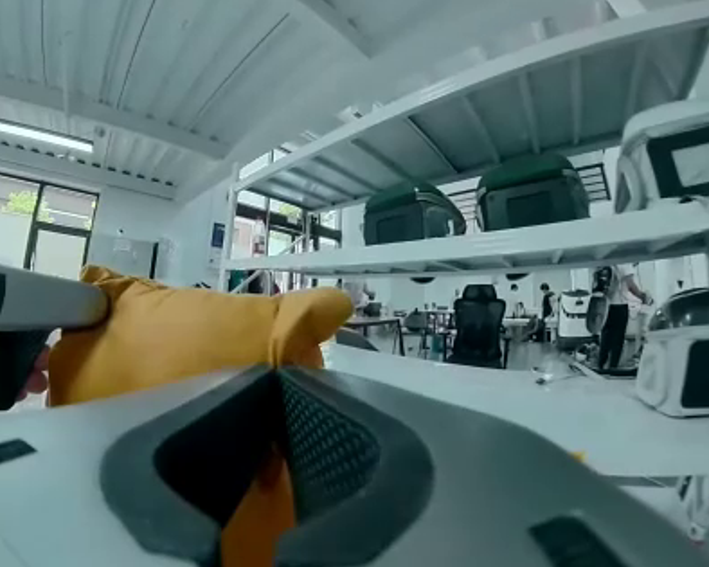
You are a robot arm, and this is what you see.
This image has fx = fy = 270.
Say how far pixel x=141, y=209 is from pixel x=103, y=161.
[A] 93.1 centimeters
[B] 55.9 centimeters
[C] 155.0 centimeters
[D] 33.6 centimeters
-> [A]
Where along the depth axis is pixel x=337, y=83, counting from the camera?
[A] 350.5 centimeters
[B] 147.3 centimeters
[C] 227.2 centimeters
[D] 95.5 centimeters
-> [B]
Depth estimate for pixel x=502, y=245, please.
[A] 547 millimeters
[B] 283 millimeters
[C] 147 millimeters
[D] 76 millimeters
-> [A]
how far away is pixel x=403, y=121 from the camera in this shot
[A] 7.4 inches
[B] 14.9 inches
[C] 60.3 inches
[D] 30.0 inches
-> [D]
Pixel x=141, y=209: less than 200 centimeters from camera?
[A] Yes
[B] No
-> [B]
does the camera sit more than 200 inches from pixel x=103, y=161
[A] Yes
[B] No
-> [B]
